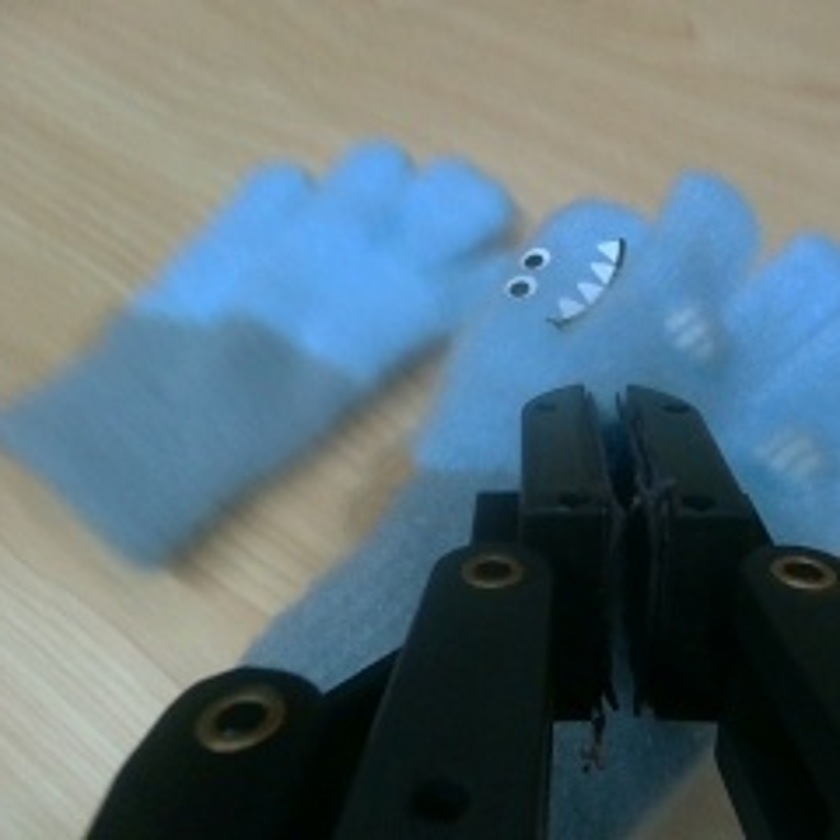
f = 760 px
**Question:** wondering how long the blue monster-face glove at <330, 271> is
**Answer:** It's about 0.131 m long.

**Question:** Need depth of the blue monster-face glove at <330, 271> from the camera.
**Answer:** 0.191 m from the camera.

